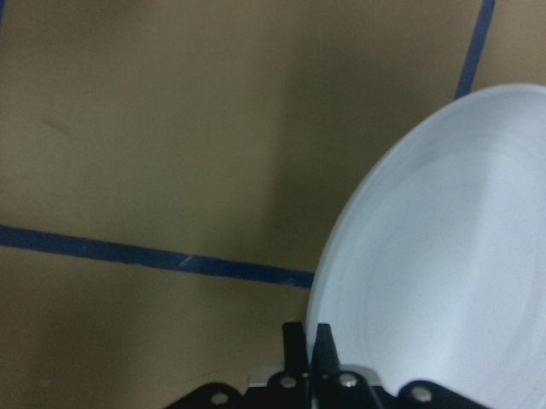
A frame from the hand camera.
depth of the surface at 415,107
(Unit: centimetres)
The surface at 415,107 sits about 22 centimetres away.

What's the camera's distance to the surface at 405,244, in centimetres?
Around 20 centimetres.

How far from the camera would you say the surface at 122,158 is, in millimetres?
Looks like 179 millimetres.

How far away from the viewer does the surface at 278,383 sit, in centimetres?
About 11 centimetres.

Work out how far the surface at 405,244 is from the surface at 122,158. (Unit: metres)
The distance is about 0.14 metres.

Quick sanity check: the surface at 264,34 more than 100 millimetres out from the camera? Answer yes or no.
Yes

